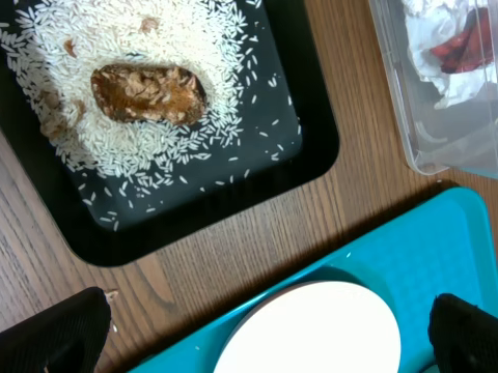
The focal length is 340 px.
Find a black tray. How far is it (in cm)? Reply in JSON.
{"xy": [300, 155], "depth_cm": 27.1}
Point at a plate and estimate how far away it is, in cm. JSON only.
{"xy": [312, 332], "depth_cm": 30.5}
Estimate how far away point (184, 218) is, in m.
0.24
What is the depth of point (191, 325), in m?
0.27
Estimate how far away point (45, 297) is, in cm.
23.1
